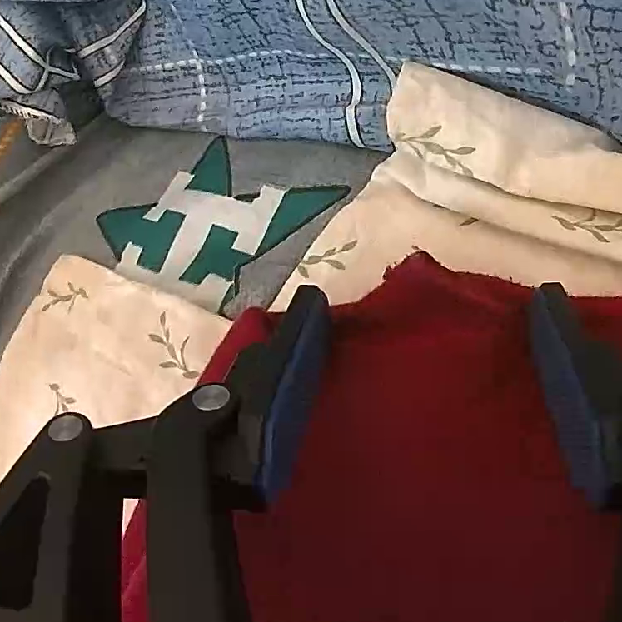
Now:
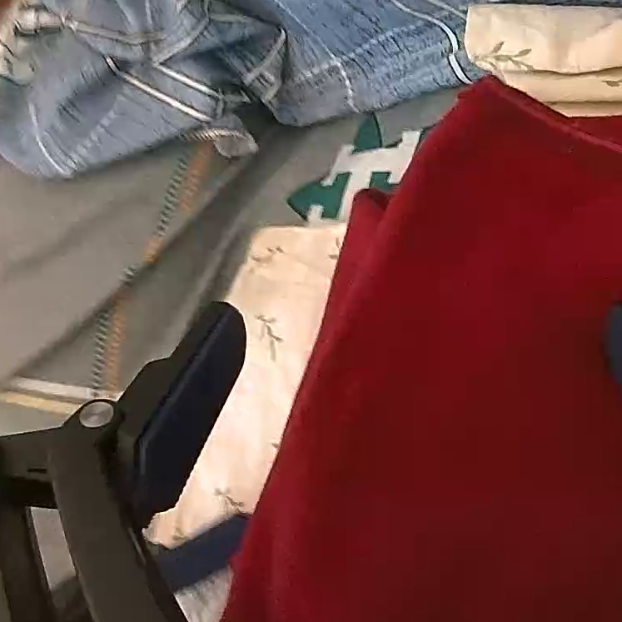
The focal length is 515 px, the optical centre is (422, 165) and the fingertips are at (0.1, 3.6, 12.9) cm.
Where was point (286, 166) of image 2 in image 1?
[104, 174]
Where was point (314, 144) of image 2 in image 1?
[142, 154]
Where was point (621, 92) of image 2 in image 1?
[577, 240]
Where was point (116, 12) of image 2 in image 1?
out of view
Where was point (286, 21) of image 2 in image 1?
out of view
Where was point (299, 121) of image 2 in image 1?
[130, 119]
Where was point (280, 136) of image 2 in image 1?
[103, 131]
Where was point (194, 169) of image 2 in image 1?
out of view
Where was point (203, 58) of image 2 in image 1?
[39, 10]
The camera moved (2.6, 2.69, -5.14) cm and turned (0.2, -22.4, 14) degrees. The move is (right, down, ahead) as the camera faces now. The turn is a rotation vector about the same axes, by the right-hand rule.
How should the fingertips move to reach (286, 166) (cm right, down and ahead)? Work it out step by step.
In image 1: (104, 174)
Lens distortion: too large to triangulate
Depth by eye: about 28.6 cm
Right of the camera: about -7.7 cm
Down from the camera: about 0.1 cm
Offset = (right, down, depth) - fingertips = (-7.7, 0.1, 28.6) - (0.1, 3.6, 12.9) = (-7.8, -3.5, 15.7) cm
Between the fingers? no
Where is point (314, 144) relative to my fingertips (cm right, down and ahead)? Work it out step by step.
In image 1: (142, 154)
Lens distortion: too large to triangulate
Depth by eye: about 28.5 cm
Right of the camera = (x - centre x) * depth / focal length = (314 - 422) * 28.5 / 515 = -6.0 cm
Down from the camera = (y - centre y) * depth / focal length = (144 - 165) * 28.5 / 515 = -1.2 cm
Offset = (right, down, depth) - fingertips = (-6.0, -1.2, 28.5) - (0.1, 3.6, 12.9) = (-6.1, -4.8, 15.6) cm
Between the fingers? no
